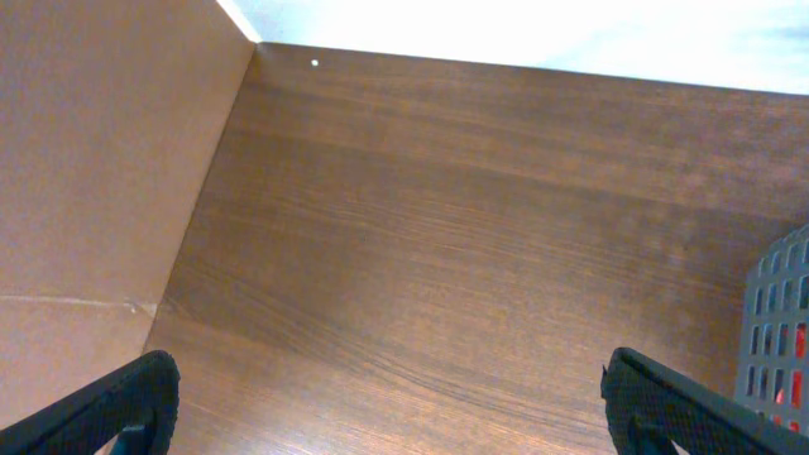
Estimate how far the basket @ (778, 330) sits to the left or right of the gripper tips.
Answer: right by 313 millimeters
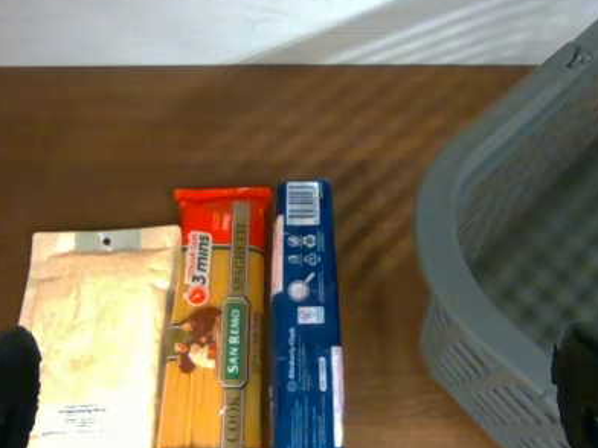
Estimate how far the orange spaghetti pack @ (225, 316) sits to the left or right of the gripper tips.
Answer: left by 84 millimeters
